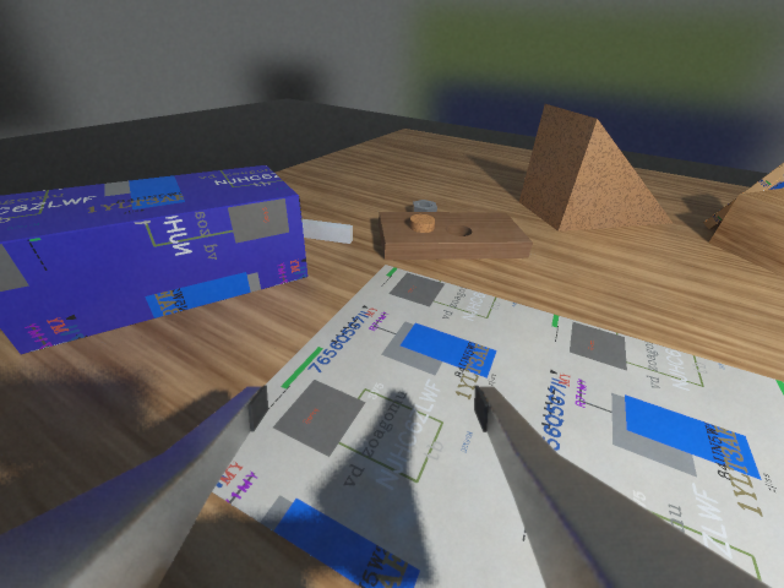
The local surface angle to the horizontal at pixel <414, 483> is 0°.
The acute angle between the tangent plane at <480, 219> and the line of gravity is 90°.
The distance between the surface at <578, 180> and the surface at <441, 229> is 6.0 inches.
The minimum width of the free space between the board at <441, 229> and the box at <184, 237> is 2.8 inches.
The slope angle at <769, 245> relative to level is 90°.
